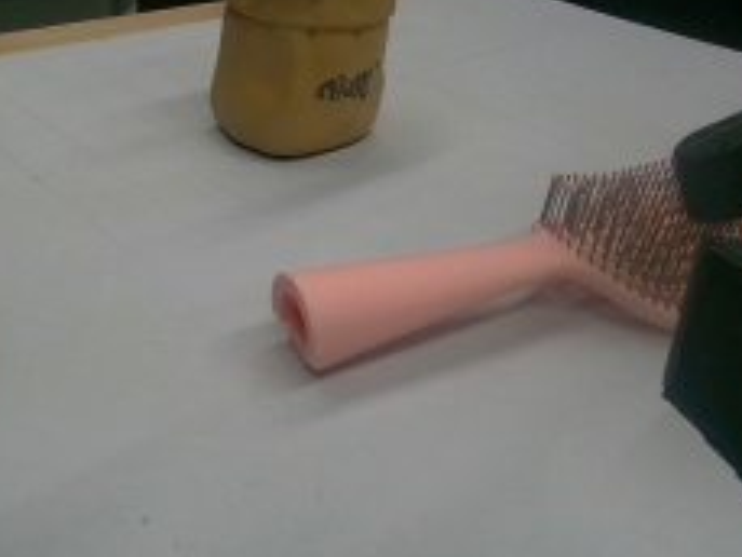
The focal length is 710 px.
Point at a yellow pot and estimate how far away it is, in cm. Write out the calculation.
Position in the image: (296, 89)
Opposite edges: (220, 42), (381, 62)
Span in the image = √((381 - 220)² + (62 - 42)²) = 162 px
Actual span ≈ 7.4 cm
Depth = focal length · actual span / span in the image = 710 · 7.4 / 162 = 32.4 cm
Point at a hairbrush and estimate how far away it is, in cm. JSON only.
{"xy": [610, 244], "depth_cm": 23.0}
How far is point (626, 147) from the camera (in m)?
0.377
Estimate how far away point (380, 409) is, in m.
0.204
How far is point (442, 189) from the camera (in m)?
0.320
